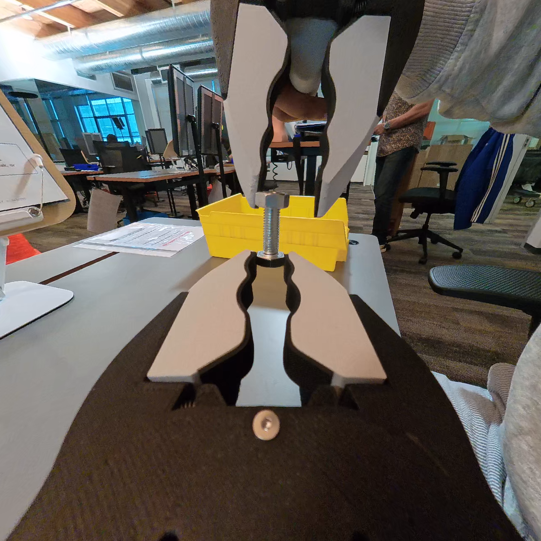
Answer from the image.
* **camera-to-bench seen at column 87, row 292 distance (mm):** 383
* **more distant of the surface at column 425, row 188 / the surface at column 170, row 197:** surface at column 170, row 197
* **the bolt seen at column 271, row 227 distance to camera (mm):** 129
